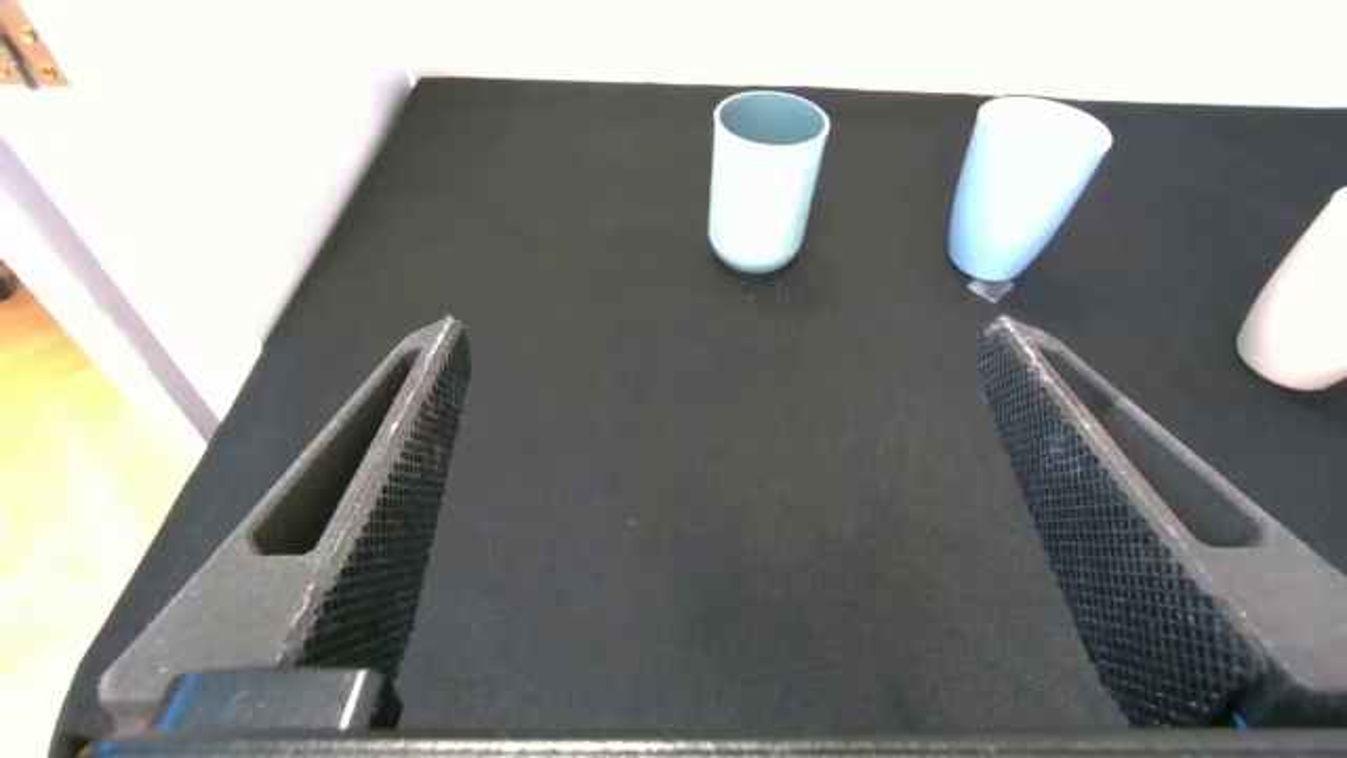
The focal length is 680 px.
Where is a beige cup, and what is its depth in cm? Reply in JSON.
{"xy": [1301, 316], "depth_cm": 38.4}
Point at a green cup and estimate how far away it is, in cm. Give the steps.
Location: (767, 180)
Endpoints: (762, 271), (774, 91)
Size in pixels = sqrt((774 - 762)^2 + (271 - 91)^2) = 180 px
Real size: about 11.7 cm
Distance = focal length * real size / size in pixels = 680 * 11.7 / 180 = 44.2 cm
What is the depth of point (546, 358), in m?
0.420
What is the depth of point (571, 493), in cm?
35.1
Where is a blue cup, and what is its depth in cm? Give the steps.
Location: (1028, 188)
Endpoints: (965, 158), (1067, 217)
Size in pixels = sqrt((1067 - 965)^2 + (217 - 158)^2) = 118 px
Real size: about 7.3 cm
Distance = focal length * real size / size in pixels = 680 * 7.3 / 118 = 42.1 cm
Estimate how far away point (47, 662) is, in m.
0.997
